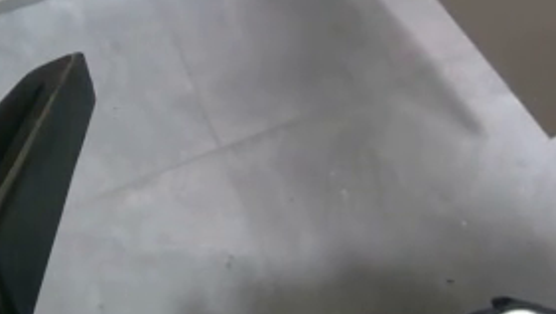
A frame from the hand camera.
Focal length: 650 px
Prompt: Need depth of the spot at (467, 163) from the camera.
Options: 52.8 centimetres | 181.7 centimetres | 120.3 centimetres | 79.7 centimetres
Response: 79.7 centimetres

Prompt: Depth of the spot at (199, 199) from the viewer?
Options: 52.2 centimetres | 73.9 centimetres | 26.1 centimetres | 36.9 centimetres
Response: 73.9 centimetres

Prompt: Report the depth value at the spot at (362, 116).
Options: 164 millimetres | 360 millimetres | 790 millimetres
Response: 790 millimetres

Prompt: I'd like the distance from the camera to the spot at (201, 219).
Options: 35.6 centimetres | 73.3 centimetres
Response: 73.3 centimetres

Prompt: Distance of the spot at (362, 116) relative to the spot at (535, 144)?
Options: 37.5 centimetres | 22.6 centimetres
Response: 22.6 centimetres

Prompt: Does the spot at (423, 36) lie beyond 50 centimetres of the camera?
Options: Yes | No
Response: Yes

